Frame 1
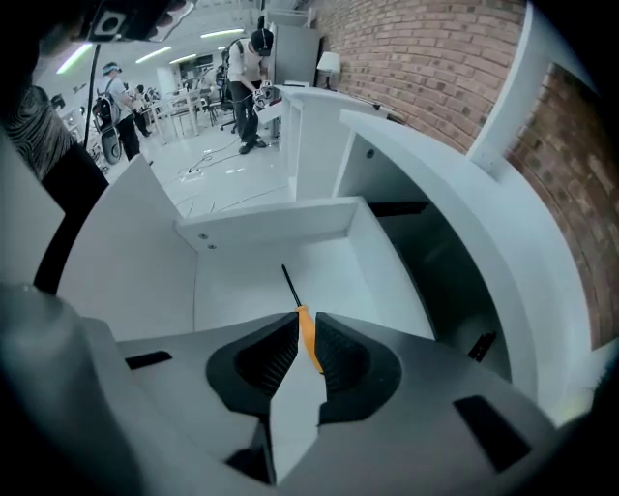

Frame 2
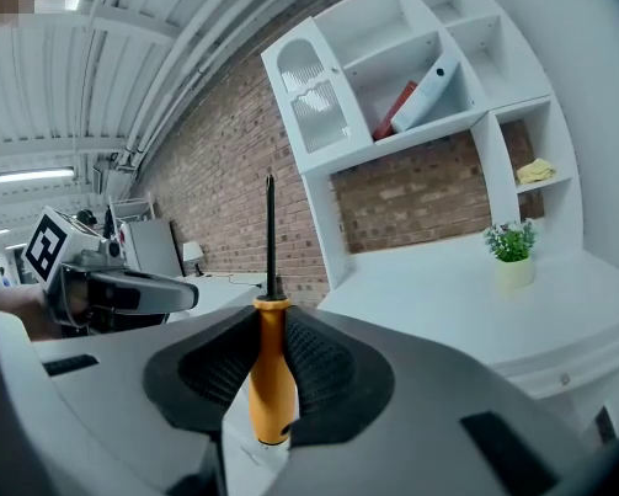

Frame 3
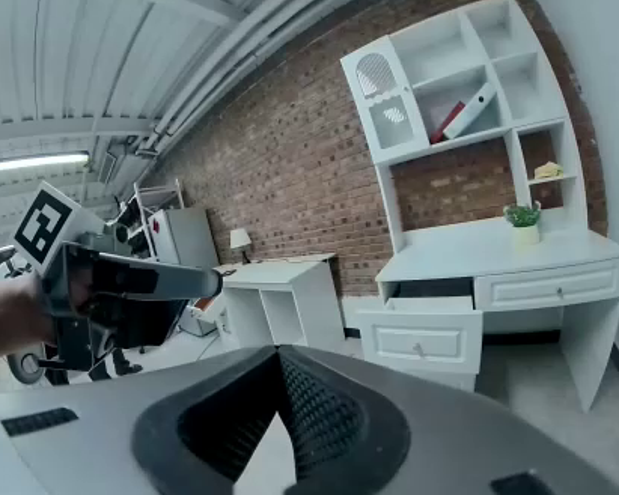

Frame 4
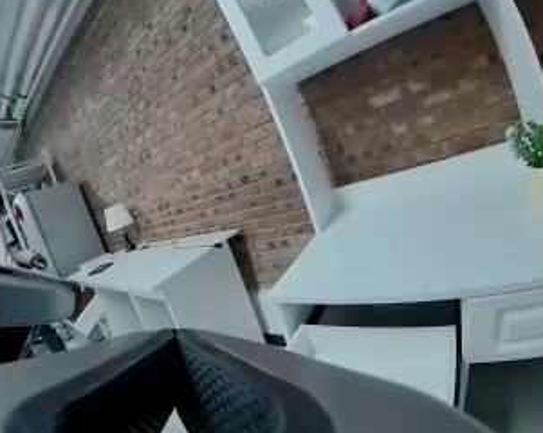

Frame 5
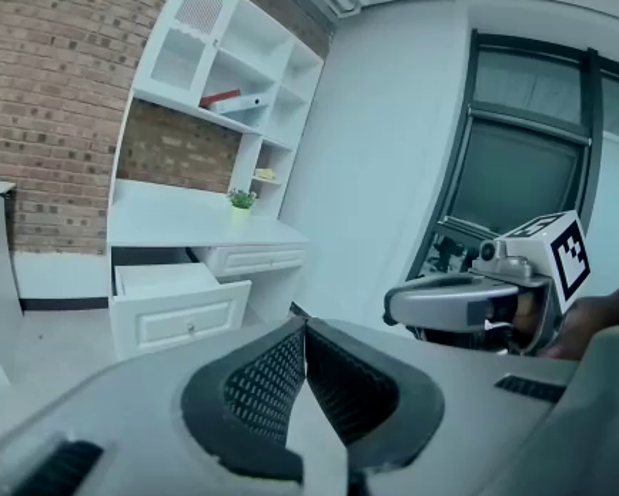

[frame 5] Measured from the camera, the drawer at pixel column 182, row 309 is 53cm away.
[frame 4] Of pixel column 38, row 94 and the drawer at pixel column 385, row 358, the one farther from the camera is pixel column 38, row 94.
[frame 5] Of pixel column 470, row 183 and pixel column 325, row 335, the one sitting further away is pixel column 470, row 183.
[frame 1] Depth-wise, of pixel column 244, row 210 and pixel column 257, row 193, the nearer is pixel column 244, row 210.
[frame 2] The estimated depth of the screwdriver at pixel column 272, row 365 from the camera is 11cm.
